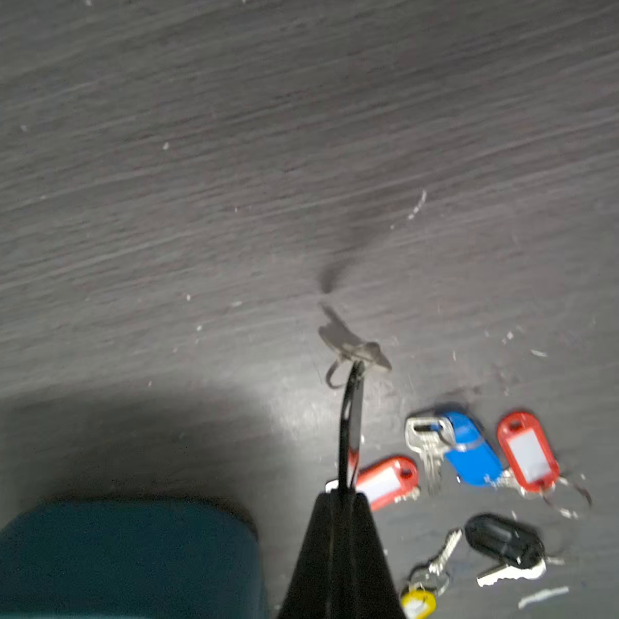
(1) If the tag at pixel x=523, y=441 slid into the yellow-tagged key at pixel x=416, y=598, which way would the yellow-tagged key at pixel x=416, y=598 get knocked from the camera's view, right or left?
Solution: left
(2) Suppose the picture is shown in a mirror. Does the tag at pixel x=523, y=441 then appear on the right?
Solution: no
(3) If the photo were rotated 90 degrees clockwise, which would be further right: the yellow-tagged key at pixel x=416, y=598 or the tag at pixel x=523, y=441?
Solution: the tag
